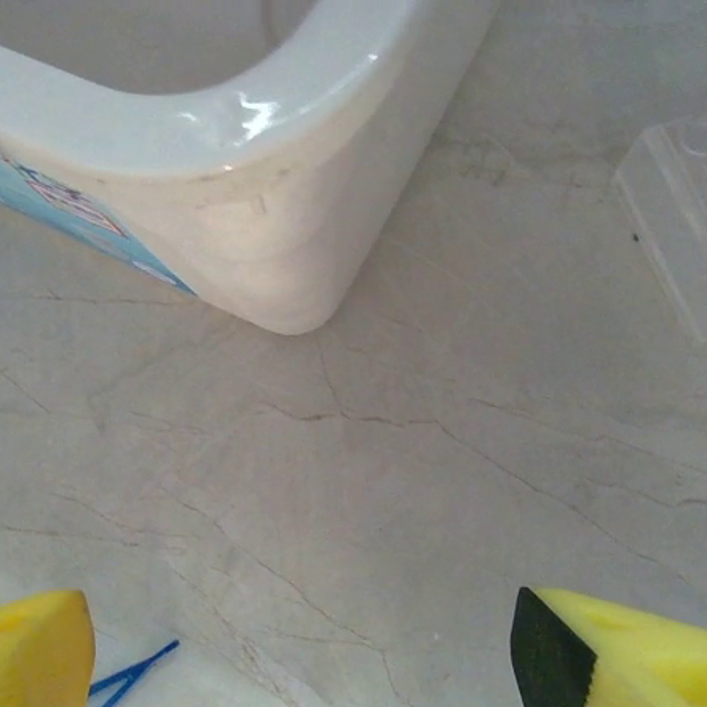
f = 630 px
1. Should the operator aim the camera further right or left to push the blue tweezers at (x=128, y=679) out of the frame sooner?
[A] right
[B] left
[A]
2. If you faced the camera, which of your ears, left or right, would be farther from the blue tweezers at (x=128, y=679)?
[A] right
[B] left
[B]
